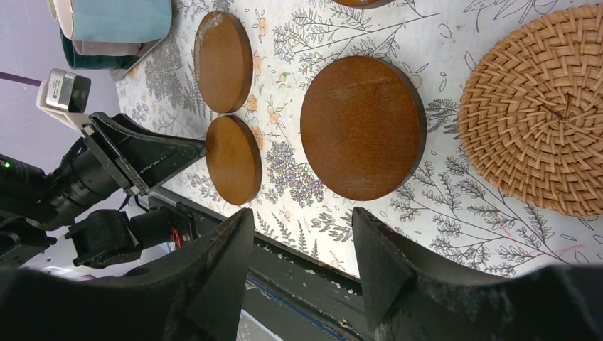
<question>Is the woven coaster at column 530, row 115 inside 200 millimetres of the manipulator's finger tips? (yes/no)</question>
<answer>yes</answer>
<question>Is the tan coaster at column 363, row 126 at a distance of less than 130 millimetres from the tips of the gripper fingers? (yes/no)</question>
<answer>yes</answer>
